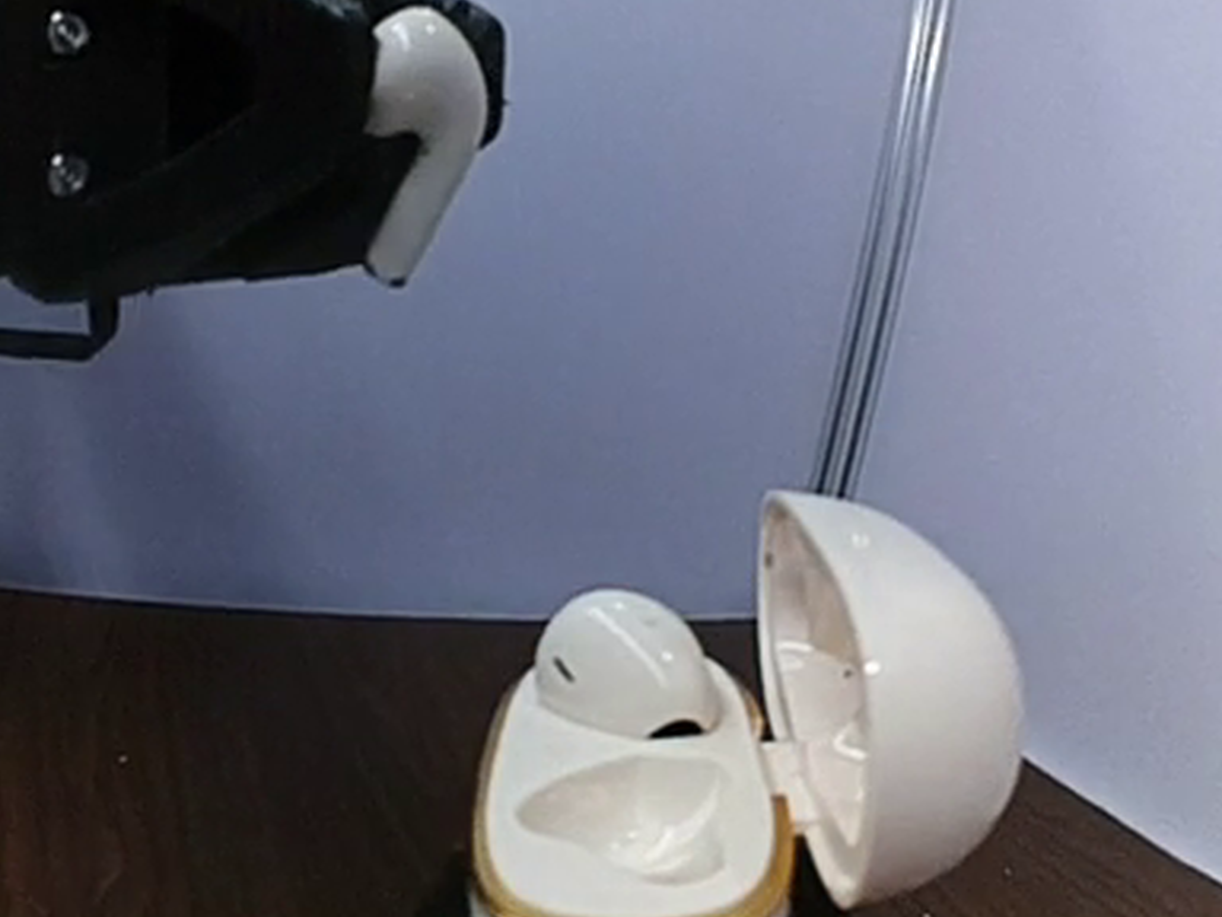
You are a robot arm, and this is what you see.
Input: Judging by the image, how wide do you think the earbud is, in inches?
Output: 0.6
